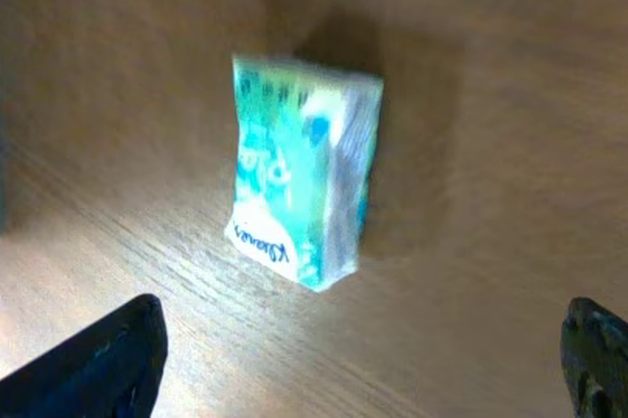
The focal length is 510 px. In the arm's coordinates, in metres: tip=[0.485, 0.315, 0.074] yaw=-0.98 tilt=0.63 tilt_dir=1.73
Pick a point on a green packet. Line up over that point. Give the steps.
Green packet: at (308, 106)
Going straight down, the gripper lands at: (500, 210)
Error right in the picture: about -0.050 m
Error up in the picture: about 0.033 m
Picture right, in the arm's axes = (cos(yaw), sin(yaw)) = (cos(-0.98), sin(-0.98)) = (0.557, -0.830)
Picture up, in the arm's axes = (-sin(yaw), cos(yaw)) = (0.830, 0.557)
Move = error right * picture right + error up * picture up = -0.050 * (0.557, -0.830) + 0.033 * (0.830, 0.557) = (0.000, 0.060) m
Target = tip + move = (0.485, 0.315) + (0.000, 0.060) = (0.485, 0.375) m
Distance to move = sqrt(0.000^2 + 0.060^2) = 0.060 m
Lined up already (within 0.02 m)? 0.060 >= 0.02, so no
